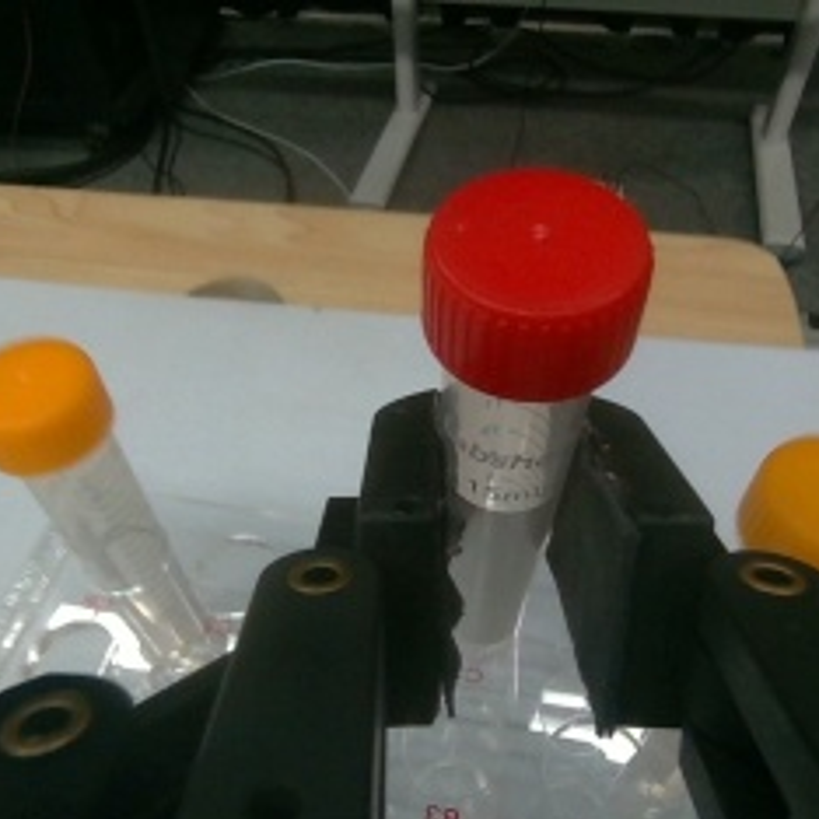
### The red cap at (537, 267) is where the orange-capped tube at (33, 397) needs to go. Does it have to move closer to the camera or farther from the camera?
Closer.

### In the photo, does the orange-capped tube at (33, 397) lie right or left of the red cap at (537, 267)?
Left.

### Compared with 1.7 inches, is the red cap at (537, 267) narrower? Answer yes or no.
Yes.

